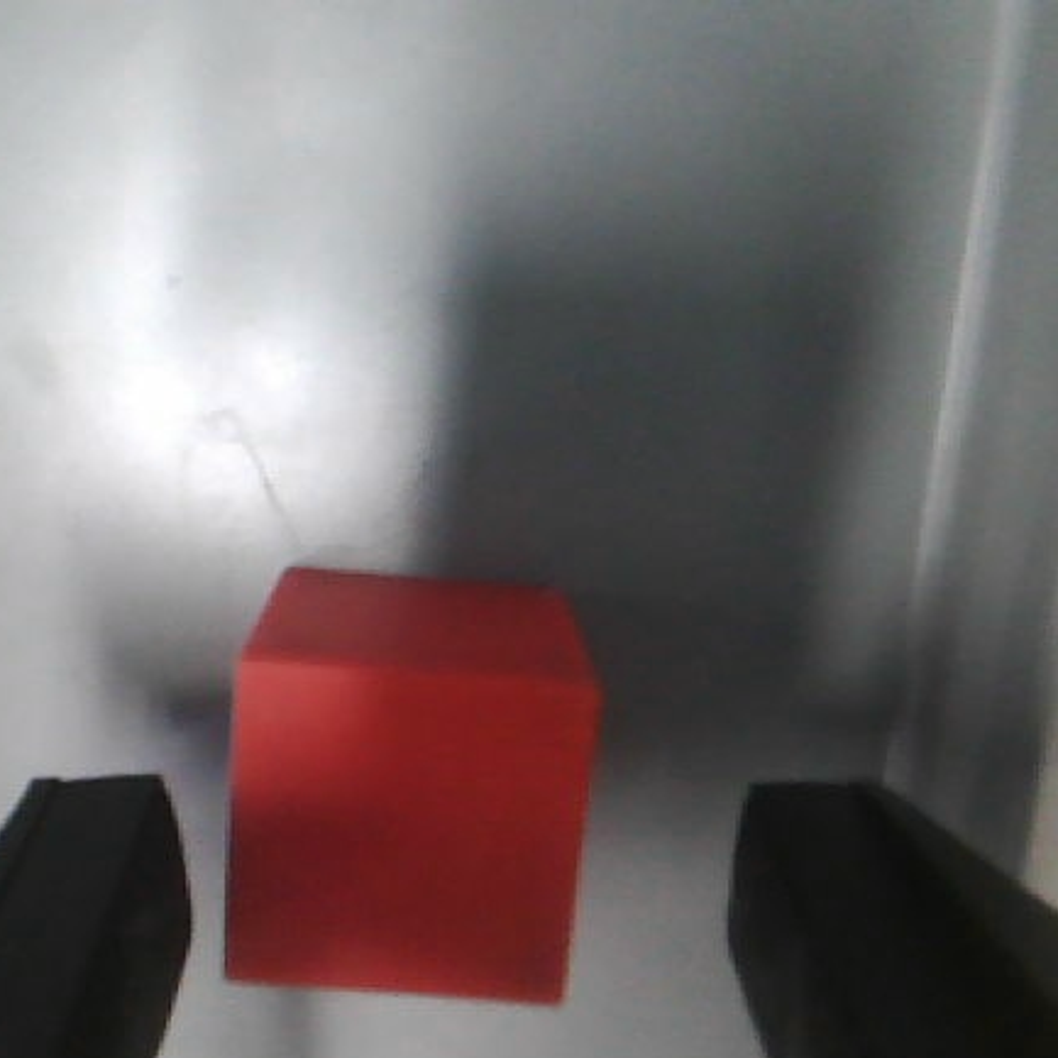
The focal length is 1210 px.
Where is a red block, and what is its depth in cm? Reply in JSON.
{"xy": [414, 739], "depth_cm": 11.4}
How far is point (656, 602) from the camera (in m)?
0.150
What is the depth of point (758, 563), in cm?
14.8
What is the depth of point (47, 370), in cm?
14.6
